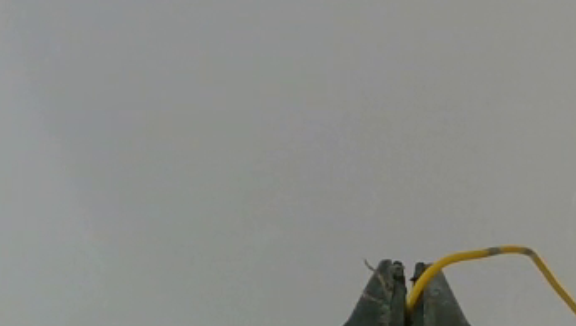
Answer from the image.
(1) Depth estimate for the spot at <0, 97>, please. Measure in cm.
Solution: 47.4
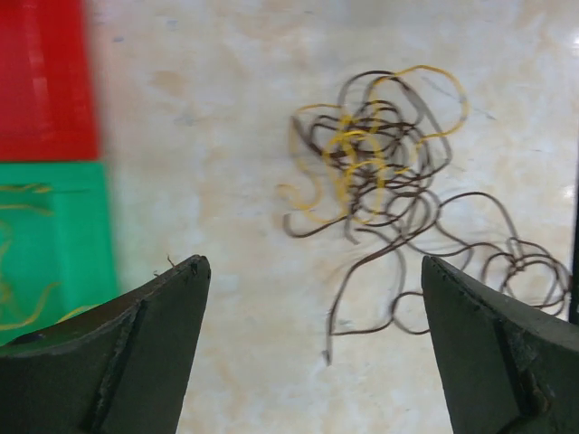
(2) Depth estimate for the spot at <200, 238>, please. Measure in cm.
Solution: 26.3
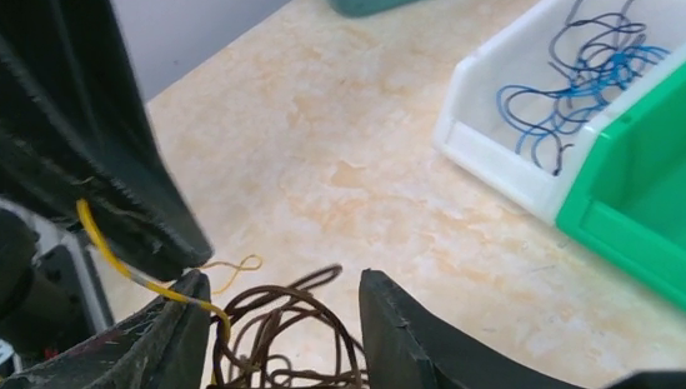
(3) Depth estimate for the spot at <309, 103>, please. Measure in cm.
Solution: 57.4
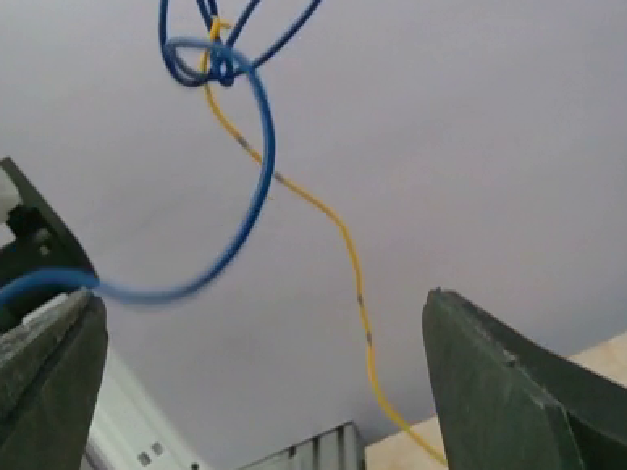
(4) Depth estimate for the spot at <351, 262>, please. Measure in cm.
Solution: 72.3
